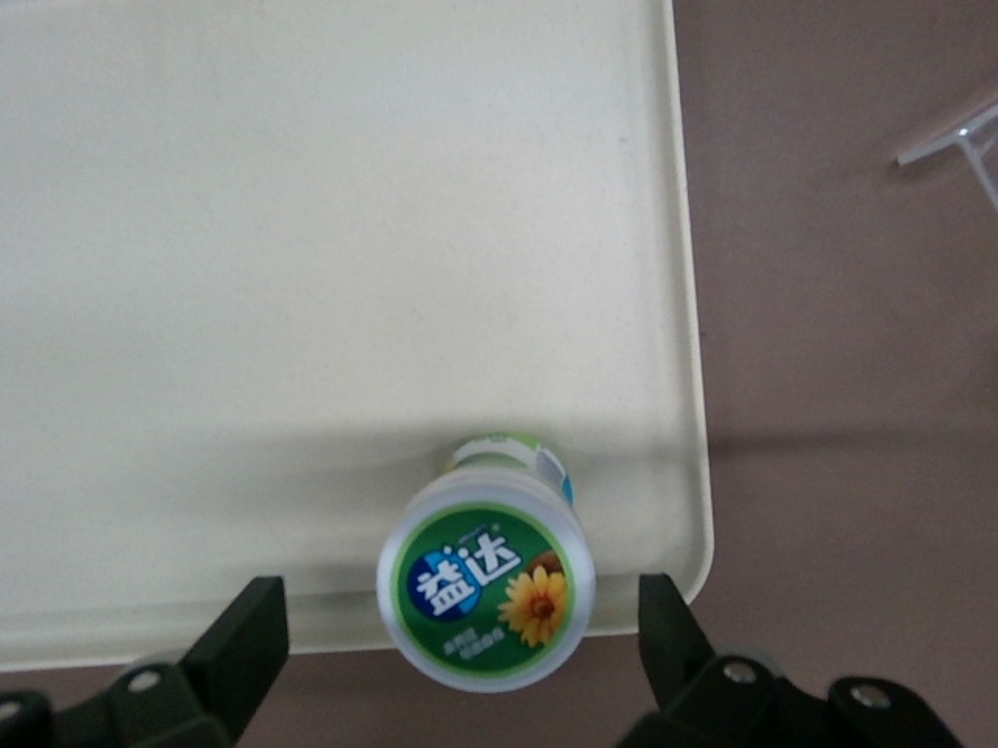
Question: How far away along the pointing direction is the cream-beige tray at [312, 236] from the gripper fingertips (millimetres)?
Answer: 83 mm

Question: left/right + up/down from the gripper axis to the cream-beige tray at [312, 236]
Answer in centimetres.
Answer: 6.3 cm left, 9.6 cm up

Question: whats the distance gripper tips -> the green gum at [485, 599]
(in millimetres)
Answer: 7 mm

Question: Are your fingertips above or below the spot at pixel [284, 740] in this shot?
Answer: above

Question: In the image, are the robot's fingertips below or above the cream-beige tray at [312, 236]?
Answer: below

